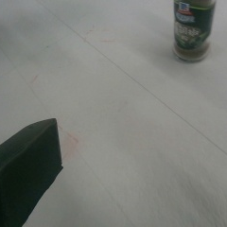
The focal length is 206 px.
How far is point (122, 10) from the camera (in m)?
0.30
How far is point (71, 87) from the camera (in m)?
0.23
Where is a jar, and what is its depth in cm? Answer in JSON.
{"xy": [194, 30], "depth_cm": 19.1}
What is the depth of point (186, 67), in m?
0.23
